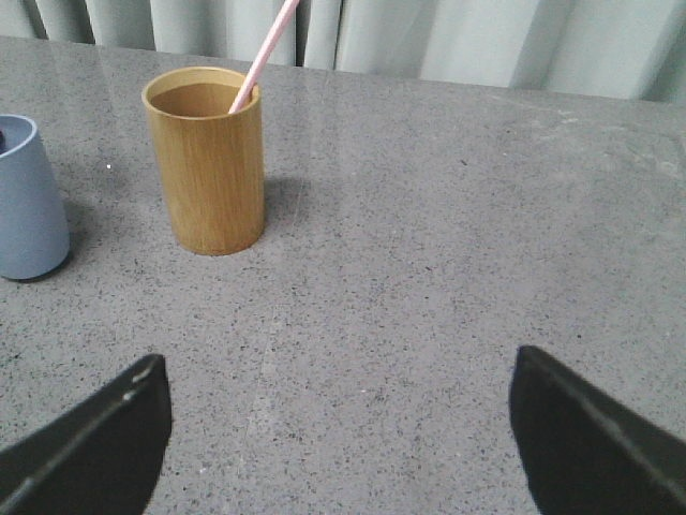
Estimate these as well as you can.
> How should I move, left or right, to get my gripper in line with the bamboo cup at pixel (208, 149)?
left
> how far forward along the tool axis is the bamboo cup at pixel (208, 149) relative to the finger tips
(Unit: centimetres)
26.7 cm
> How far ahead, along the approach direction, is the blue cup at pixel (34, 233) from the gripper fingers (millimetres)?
253 mm
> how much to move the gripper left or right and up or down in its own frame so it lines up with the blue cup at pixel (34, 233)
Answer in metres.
left: 0.219 m and down: 0.052 m
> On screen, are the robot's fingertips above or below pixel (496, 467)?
above
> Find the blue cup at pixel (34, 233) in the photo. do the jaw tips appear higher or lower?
lower
